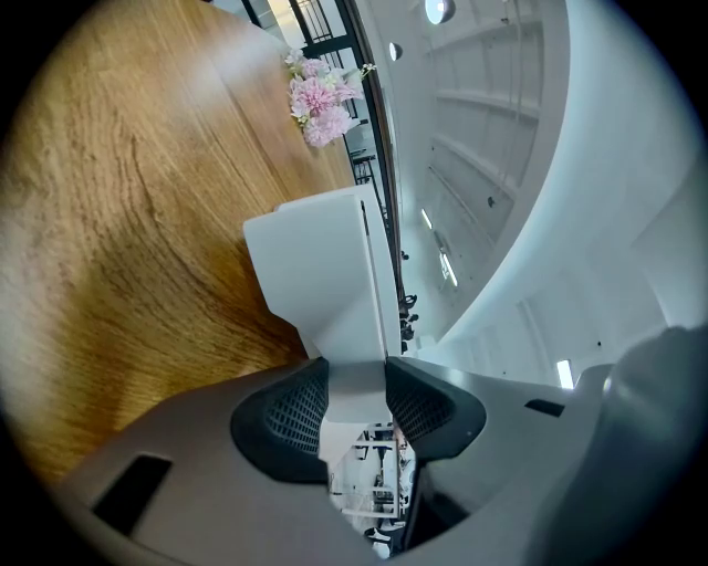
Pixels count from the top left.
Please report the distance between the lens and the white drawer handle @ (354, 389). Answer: 102 millimeters
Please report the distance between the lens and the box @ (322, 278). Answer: 82 millimeters
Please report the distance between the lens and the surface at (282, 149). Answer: 155 millimeters
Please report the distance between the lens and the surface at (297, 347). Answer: 150 millimeters
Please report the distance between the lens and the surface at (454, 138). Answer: 2921 millimeters
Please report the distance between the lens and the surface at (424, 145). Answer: 3723 millimeters
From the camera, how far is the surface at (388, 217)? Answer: 1182 millimeters
